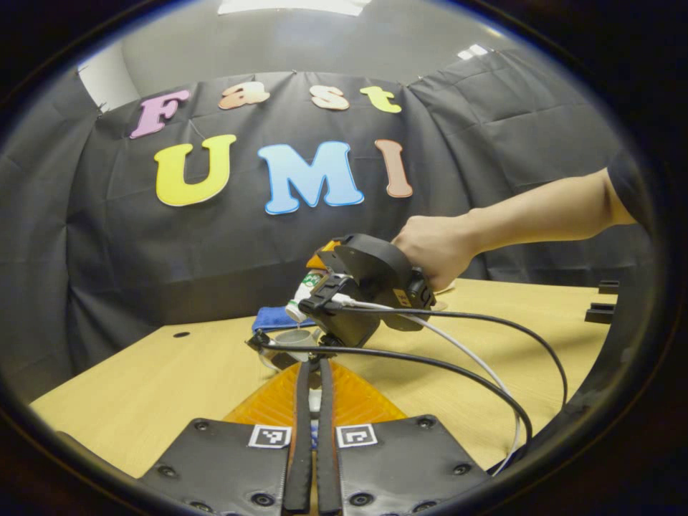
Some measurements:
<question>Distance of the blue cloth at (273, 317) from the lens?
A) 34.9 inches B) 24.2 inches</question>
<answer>B) 24.2 inches</answer>
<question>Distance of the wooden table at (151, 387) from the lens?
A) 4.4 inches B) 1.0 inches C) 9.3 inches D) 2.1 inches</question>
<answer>C) 9.3 inches</answer>
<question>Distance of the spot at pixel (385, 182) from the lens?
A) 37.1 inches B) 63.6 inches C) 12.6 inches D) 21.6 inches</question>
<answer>A) 37.1 inches</answer>
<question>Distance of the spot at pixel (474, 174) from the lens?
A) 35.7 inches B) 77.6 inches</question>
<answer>A) 35.7 inches</answer>
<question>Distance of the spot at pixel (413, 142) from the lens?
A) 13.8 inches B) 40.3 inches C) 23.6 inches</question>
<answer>B) 40.3 inches</answer>
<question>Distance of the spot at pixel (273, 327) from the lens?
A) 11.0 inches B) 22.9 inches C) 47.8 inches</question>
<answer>B) 22.9 inches</answer>
